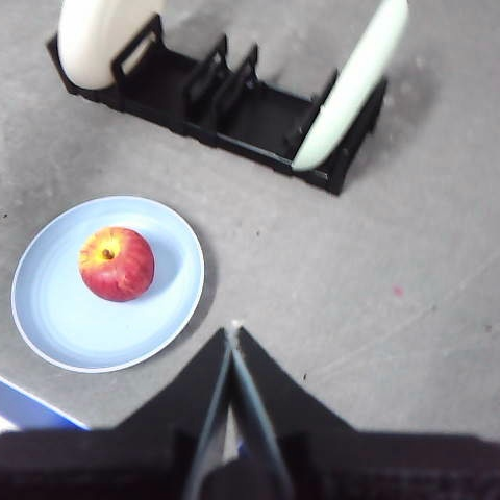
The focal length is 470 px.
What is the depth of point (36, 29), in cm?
71.2
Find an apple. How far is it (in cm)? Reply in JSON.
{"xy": [117, 263], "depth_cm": 44.0}
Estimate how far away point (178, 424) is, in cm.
8.0
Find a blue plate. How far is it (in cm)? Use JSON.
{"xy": [100, 335], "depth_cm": 47.5}
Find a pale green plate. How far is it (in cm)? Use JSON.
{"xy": [352, 80], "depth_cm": 38.7}
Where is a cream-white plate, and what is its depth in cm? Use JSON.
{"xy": [99, 29], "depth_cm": 50.3}
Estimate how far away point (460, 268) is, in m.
0.489
